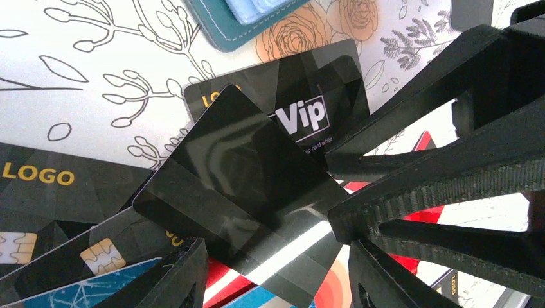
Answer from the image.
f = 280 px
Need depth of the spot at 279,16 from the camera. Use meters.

0.106 meters from the camera.

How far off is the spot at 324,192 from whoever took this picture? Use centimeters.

Maybe 12.3 centimeters.

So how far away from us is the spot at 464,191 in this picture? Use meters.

About 0.071 meters from the camera.

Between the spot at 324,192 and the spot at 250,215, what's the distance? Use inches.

Approximately 1.4 inches.

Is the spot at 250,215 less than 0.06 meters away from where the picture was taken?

no

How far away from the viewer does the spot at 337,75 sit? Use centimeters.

12.7 centimeters from the camera.

